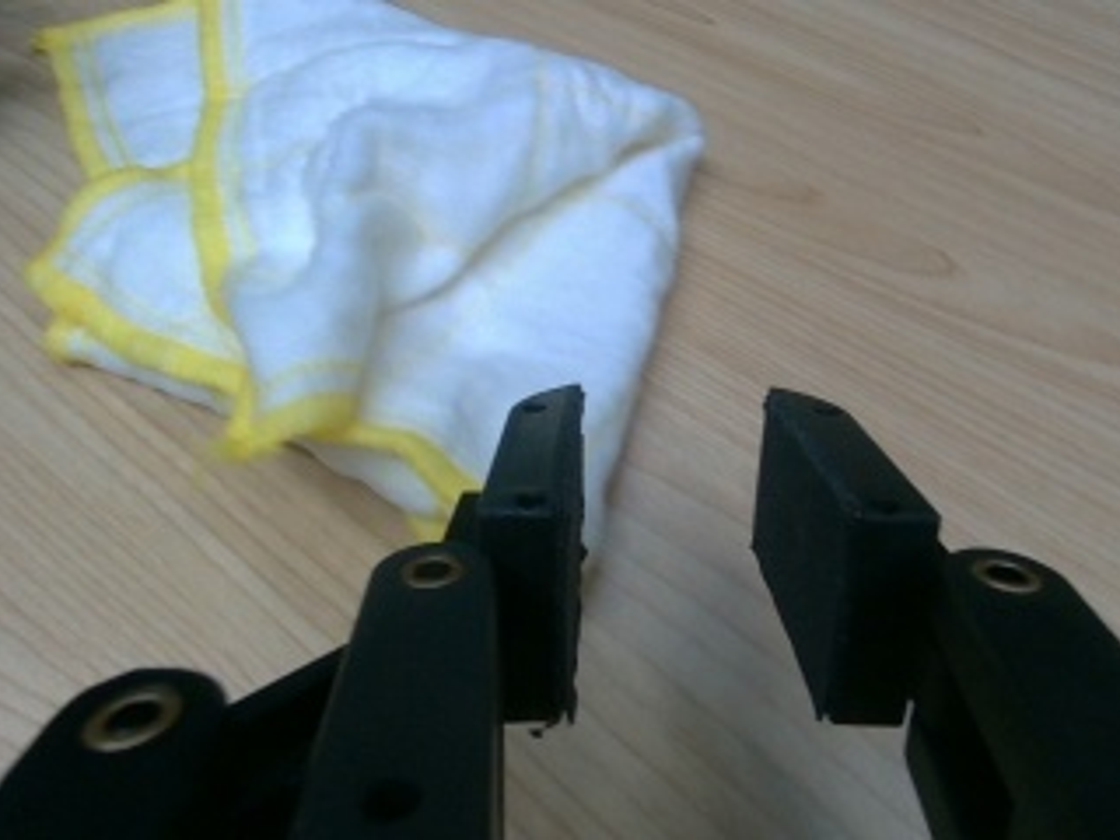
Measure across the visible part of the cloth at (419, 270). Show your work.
Real size ≈ 13.8 cm
Opposite edges: (84, 183), (653, 332)
Apparent size = √((653 - 84)² + (332 - 183)²) = 588 px
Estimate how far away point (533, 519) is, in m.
0.073
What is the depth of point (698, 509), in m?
0.157
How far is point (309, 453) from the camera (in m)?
0.162
